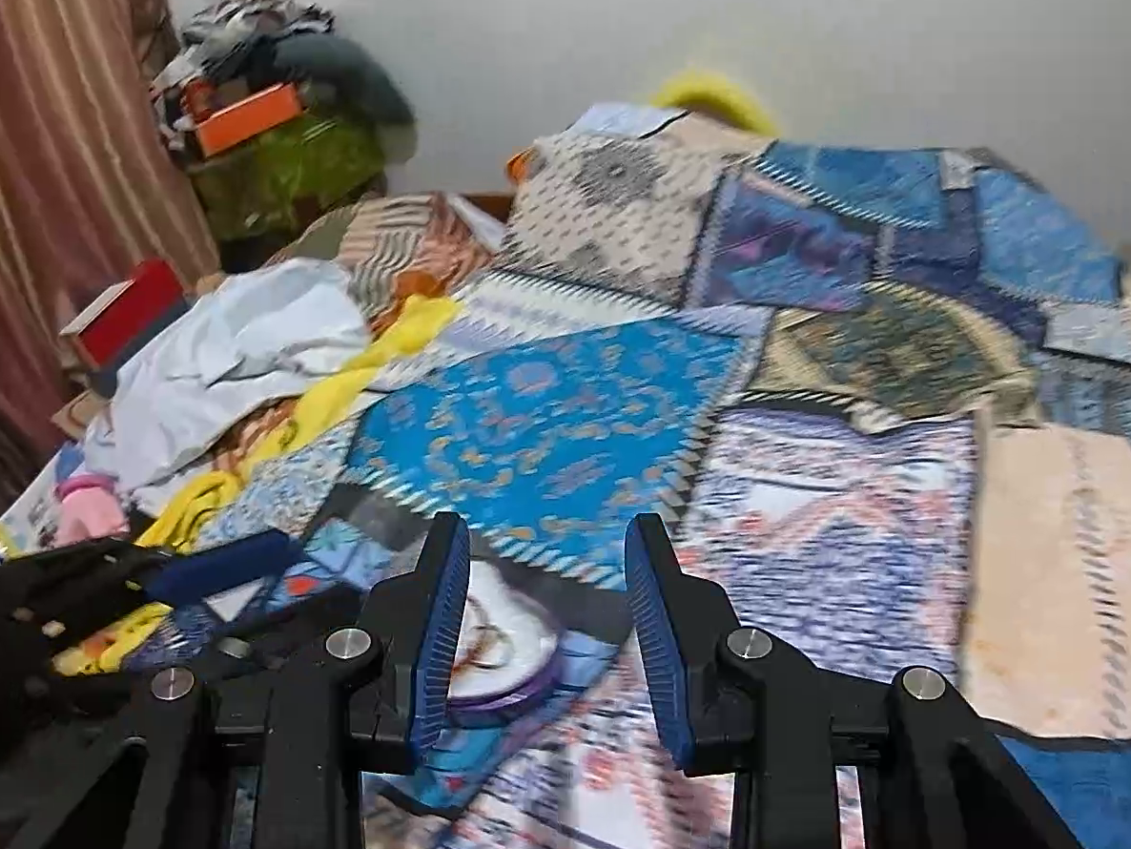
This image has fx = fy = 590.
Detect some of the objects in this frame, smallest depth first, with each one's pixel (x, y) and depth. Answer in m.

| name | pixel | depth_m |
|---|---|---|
| yellow cloth | [331, 399] | 0.528 |
| white cloth | [622, 119] | 0.714 |
| white cloth | [262, 337] | 0.803 |
| red box | [102, 330] | 0.950 |
| white cloth | [489, 232] | 1.035 |
| orange box | [232, 125] | 1.271 |
| yellow cloth | [715, 95] | 1.280 |

